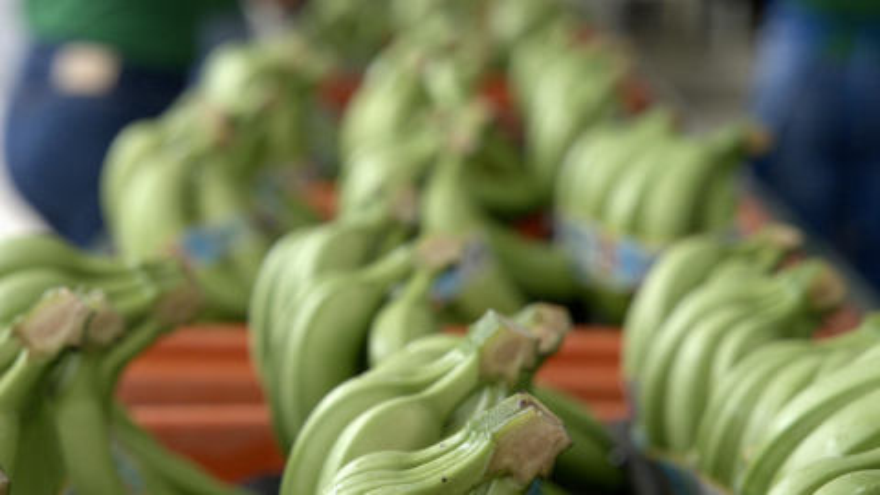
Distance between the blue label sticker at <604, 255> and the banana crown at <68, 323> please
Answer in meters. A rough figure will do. 0.70
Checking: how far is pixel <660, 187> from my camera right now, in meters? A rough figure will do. 1.43
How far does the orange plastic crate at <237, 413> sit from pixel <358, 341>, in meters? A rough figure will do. 0.20
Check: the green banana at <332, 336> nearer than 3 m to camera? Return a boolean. True
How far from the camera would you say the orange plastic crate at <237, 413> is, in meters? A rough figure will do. 1.23
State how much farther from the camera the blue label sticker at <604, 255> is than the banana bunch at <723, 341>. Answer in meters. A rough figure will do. 0.43
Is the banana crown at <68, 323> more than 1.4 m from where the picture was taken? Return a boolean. False
